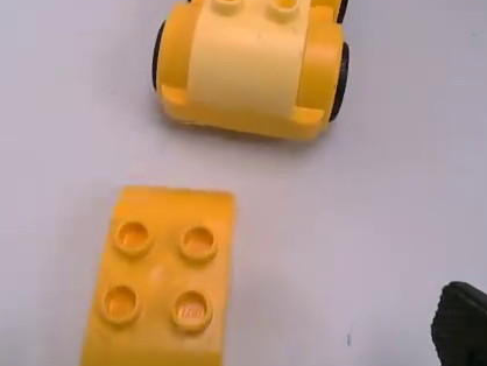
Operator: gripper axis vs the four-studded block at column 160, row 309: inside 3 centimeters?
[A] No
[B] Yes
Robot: B
